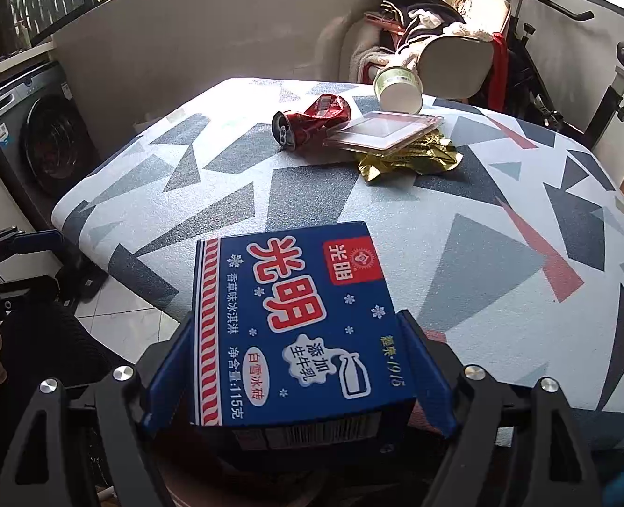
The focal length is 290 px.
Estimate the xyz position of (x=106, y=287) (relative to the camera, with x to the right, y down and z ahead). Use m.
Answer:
(-0.754, 0.136, 0.860)

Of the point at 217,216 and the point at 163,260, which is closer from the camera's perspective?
the point at 163,260

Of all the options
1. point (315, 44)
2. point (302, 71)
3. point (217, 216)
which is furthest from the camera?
point (302, 71)

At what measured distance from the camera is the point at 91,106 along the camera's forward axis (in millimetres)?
958

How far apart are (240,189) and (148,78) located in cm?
118.4

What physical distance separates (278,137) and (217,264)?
0.962ft

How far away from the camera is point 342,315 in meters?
0.105

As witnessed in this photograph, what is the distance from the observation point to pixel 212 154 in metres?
0.384

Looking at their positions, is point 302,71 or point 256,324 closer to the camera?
point 256,324

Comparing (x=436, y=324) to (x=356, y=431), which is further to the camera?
(x=436, y=324)

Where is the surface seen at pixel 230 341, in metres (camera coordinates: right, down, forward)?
(-0.029, 0.032, 0.097)

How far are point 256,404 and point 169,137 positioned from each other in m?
0.511

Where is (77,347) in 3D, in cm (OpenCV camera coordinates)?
(-30.7, 12.9, 27.2)

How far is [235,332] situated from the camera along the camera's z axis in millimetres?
99

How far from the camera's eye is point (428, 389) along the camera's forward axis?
80 mm

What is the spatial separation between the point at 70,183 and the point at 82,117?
1.235 ft

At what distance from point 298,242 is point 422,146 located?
26.4 centimetres

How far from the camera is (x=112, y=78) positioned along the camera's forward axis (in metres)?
0.911

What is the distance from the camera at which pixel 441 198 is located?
0.919 feet

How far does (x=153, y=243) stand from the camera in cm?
27.0

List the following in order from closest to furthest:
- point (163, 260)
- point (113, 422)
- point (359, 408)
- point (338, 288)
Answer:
point (113, 422), point (359, 408), point (338, 288), point (163, 260)

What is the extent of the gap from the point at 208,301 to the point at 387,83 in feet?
1.367

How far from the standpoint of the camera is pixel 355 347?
98 millimetres
